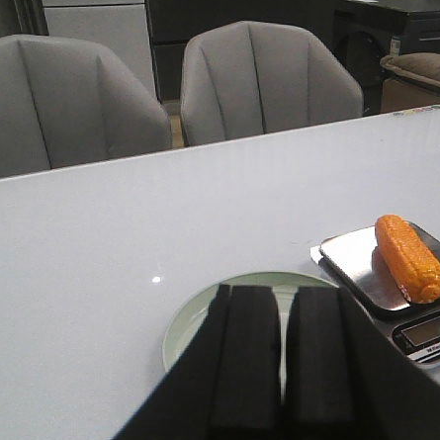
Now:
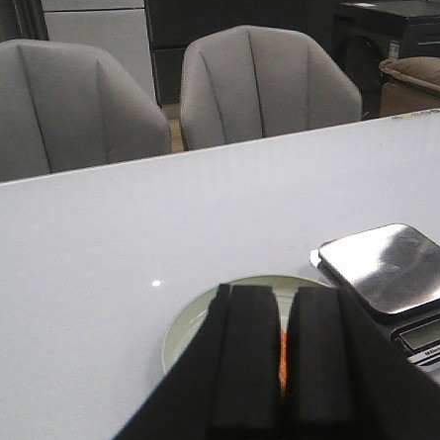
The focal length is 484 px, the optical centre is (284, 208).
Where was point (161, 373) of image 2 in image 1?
[163, 371]
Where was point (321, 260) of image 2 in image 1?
[323, 256]
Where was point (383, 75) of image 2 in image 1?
[384, 71]
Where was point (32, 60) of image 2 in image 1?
[31, 56]
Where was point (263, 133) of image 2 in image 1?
[264, 129]
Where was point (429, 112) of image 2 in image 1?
[430, 108]
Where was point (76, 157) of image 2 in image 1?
[76, 153]
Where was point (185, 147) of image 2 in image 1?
[185, 143]
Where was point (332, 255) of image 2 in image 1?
[333, 252]
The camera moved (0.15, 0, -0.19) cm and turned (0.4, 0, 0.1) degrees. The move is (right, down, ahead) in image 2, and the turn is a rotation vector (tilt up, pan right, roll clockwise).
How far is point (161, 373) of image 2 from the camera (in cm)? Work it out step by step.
Match in image 1: (163, 371)
Lens distortion: small
Corrected for the turn = (163, 371) rotated by (-0.4, 0, -0.1) degrees = (163, 375)
Parallax in x = 163 - 161 = 2 px, too small to triangulate
Depth by eye ≈ 45.2 cm
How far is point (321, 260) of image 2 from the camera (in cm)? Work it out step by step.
Match in image 1: (323, 256)
Lens distortion: small
Corrected for the turn = (323, 256) rotated by (-0.4, 0, -0.1) degrees = (323, 259)
Parallax in x = 323 - 321 = 2 px, too small to triangulate
Depth by eye ≈ 55.0 cm
